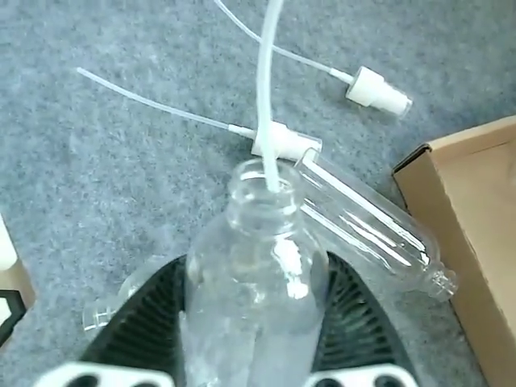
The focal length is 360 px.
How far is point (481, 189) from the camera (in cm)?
24.7
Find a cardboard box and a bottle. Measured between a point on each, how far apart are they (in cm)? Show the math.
Cardboard box: at (430, 181), depth ≈ 20.5 cm
Bottle: at (351, 218), depth ≈ 22.4 cm
Gap in the image plane ≈ 4.6 cm
Depth gap = 22.4 - 20.5 = 1.9 cm
Distance = √(gap in the image plane² + depth gap²) = √(4.6² + 1.9²) = 5.0 cm
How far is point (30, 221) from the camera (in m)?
0.199
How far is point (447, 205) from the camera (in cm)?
19.7
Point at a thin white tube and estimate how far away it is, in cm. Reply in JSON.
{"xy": [95, 78], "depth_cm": 23.2}
